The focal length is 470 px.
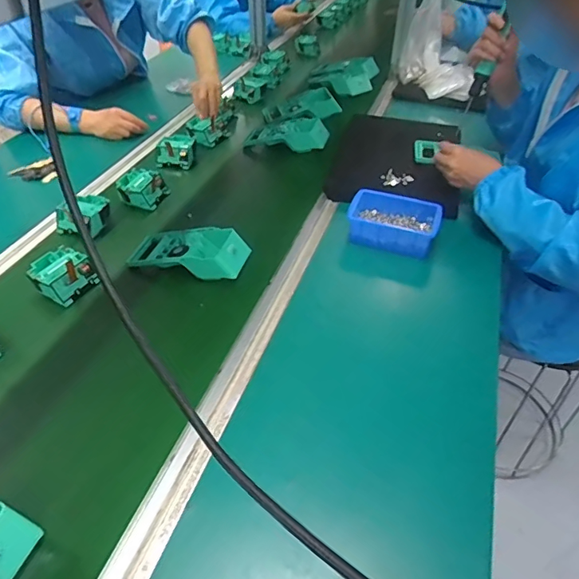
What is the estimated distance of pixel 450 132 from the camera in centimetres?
101.0

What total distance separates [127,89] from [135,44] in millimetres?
190

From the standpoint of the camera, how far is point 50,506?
49.2cm

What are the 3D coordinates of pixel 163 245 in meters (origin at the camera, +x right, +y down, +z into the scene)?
(-0.206, -0.072, 0.772)

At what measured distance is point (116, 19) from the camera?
1.164 m

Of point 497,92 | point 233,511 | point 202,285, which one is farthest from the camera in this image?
point 497,92

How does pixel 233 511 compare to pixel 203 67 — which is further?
pixel 203 67

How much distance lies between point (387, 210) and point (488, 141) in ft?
1.154

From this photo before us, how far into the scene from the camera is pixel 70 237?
80.9cm

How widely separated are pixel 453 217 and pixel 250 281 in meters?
0.388

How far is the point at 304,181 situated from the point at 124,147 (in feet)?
1.397

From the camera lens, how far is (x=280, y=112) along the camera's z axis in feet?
3.805

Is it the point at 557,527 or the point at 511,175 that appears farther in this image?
the point at 557,527

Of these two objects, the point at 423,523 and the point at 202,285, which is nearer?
the point at 423,523

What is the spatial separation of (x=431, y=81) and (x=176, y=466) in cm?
117.4

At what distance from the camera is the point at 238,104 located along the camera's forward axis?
49.14 inches

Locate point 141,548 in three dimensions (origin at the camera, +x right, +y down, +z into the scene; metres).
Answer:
(-0.142, 0.248, 0.454)

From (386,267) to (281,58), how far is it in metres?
0.898

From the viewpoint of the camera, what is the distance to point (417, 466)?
0.547m

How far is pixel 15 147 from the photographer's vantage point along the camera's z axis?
3.576 feet

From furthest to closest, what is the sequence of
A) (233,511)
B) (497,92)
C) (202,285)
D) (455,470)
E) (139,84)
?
1. (139,84)
2. (497,92)
3. (202,285)
4. (455,470)
5. (233,511)

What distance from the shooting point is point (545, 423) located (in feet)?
4.526

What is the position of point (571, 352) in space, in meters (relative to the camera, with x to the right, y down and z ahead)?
(0.539, 0.121, 0.904)
